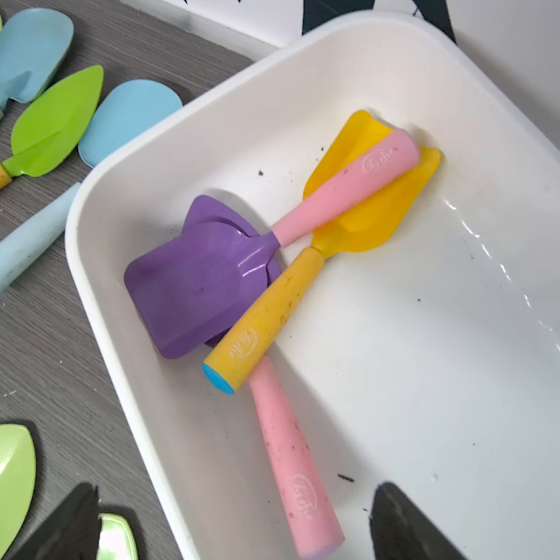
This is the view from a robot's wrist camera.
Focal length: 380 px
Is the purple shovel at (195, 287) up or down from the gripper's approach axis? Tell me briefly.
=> Shift down.
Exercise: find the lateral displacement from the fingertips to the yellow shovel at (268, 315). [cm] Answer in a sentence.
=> Lining my fingers up with the yellow shovel at (268, 315) takes a sideways move of 1.4 cm right.
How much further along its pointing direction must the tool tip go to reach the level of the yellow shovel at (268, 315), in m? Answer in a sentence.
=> The forward distance from the fingertips along the tool axis to the yellow shovel at (268, 315) is 0.132 m.
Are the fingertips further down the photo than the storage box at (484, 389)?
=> Yes.
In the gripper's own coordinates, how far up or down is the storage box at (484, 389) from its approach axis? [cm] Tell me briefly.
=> It's 7.0 cm down in the gripper's frame.
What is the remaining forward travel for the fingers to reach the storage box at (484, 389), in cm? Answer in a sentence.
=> To be level with the storage box at (484, 389), the gripper must still advance 11.9 cm.
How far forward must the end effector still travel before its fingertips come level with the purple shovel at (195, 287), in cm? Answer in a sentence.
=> For the fingertips to be even with the purple shovel at (195, 287), the arm must advance 16.0 cm.
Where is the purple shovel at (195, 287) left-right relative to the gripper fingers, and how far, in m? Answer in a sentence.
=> The lateral offset of the purple shovel at (195, 287) from the gripper fingertips is 0.033 m left.
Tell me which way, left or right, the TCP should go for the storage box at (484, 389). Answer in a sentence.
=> Relative to my fingers, the storage box at (484, 389) is on my right.
